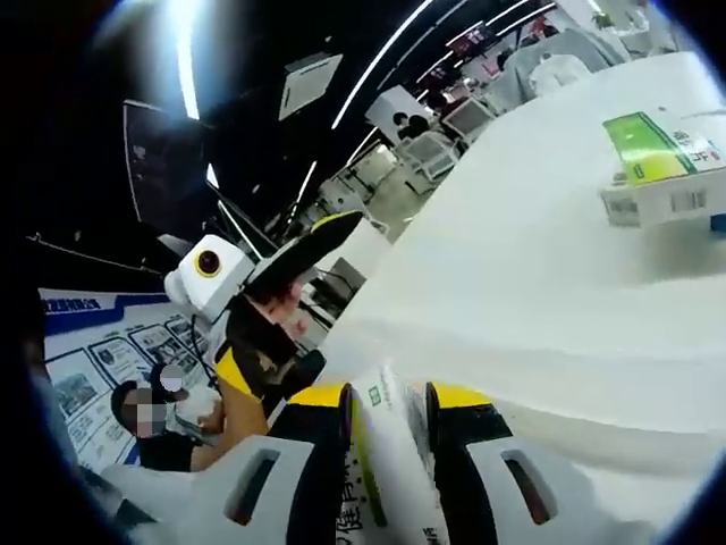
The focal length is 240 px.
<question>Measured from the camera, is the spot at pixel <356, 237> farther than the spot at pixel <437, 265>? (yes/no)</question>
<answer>yes</answer>
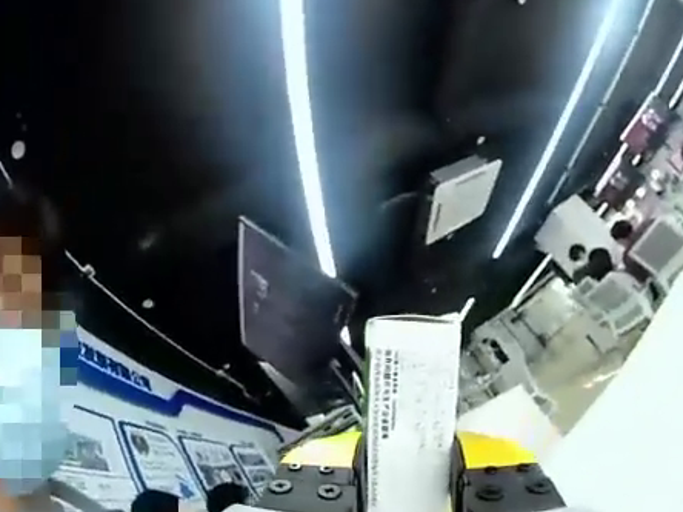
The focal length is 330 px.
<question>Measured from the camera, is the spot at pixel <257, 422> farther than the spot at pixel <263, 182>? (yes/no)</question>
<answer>yes</answer>
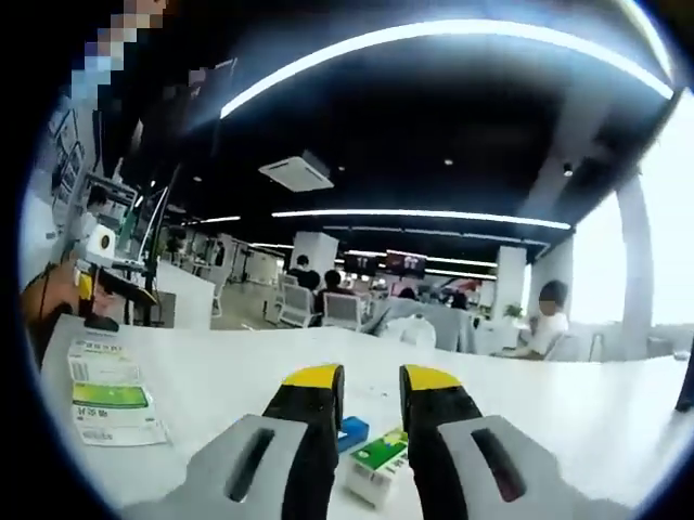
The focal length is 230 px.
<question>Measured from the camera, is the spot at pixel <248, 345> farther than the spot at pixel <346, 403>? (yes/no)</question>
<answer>yes</answer>
